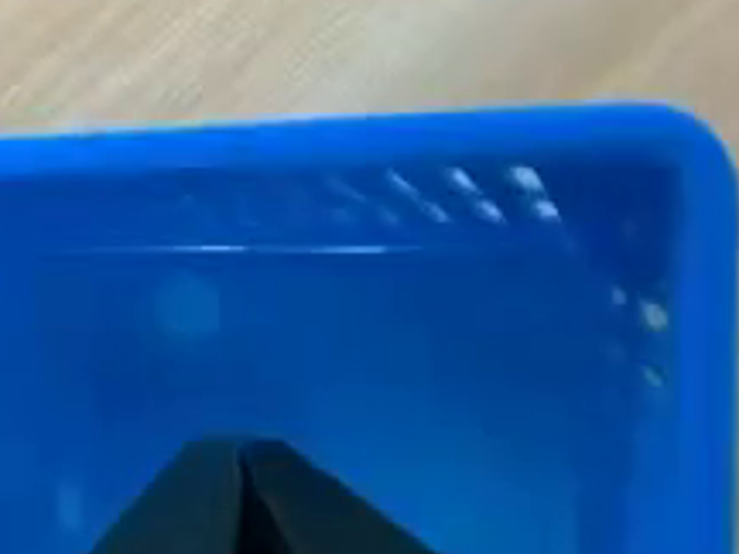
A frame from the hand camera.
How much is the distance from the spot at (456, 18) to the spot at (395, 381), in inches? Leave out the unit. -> 3
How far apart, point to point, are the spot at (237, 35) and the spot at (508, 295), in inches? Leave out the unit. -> 3
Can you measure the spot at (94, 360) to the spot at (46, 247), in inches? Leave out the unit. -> 1
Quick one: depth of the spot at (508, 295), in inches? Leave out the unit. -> 8
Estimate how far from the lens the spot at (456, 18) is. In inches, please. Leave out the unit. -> 8
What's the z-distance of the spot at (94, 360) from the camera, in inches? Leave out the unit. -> 9
